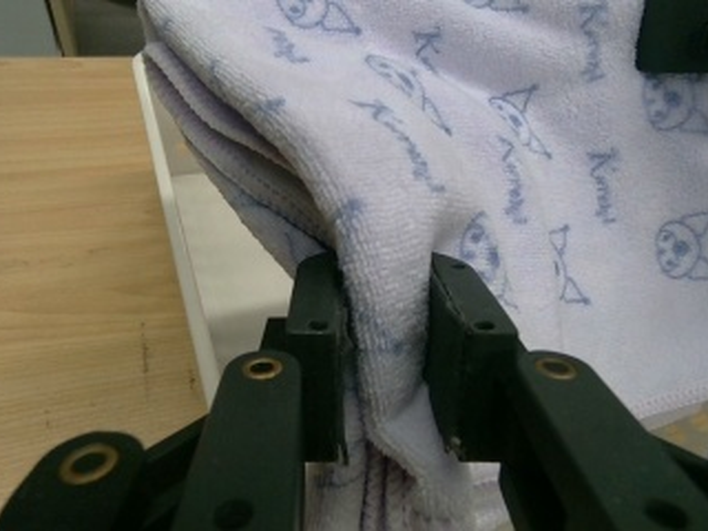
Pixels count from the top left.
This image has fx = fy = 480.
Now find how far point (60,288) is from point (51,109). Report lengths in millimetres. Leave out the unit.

160

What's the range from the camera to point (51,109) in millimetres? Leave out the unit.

329

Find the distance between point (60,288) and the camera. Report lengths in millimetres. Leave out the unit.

246

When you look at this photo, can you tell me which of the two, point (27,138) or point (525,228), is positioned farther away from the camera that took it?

point (27,138)

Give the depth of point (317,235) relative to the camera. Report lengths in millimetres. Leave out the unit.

112

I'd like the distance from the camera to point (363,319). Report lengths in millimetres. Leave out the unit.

91

